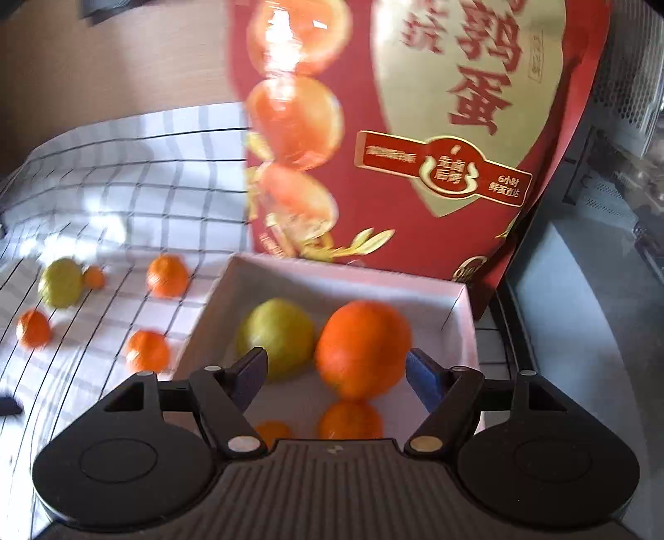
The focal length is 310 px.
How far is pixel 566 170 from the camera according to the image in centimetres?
20.8

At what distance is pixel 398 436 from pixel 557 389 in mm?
169

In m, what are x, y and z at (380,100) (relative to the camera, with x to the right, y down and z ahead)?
(0.028, -0.108, 0.163)

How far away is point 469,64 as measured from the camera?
0.132m

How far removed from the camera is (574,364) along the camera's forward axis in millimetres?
164

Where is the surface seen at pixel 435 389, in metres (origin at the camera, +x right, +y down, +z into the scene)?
(0.034, 0.037, 0.096)

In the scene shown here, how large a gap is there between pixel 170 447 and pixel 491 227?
214mm

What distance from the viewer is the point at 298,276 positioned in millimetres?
248

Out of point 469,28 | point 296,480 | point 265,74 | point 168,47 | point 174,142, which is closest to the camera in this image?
point 296,480

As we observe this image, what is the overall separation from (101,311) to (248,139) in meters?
0.248

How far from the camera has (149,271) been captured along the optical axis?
279 mm

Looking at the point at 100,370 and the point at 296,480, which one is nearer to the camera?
the point at 296,480

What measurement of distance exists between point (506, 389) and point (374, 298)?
0.583 ft

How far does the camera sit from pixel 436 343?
267 mm

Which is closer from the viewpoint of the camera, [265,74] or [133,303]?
[265,74]

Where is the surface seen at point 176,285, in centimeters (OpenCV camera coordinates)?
(-15.9, 0.6, 28.1)

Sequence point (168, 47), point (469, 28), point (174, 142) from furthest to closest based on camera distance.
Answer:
point (174, 142) > point (168, 47) > point (469, 28)

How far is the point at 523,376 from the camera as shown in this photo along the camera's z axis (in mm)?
79

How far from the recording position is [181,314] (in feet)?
0.927

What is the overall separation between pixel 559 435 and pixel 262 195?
27.1cm

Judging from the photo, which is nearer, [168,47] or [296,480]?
[296,480]

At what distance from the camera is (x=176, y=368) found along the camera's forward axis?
0.570 feet

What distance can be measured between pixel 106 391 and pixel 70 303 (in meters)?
0.130
